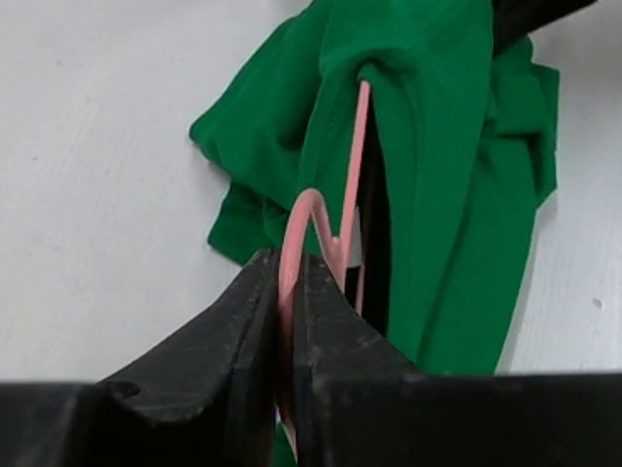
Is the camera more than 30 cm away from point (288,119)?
Yep
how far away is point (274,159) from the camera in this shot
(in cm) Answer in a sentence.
In camera coordinates, point (274,159) has a depth of 42.2 cm.
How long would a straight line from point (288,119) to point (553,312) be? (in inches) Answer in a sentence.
The 3D distance between point (288,119) and point (553,312) comes to 8.3 in.
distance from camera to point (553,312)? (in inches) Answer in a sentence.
The depth of point (553,312) is 17.0 in.
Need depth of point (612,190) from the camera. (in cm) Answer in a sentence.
From the lens, point (612,190) is about 45.2 cm away.
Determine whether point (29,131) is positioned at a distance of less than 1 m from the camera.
Yep
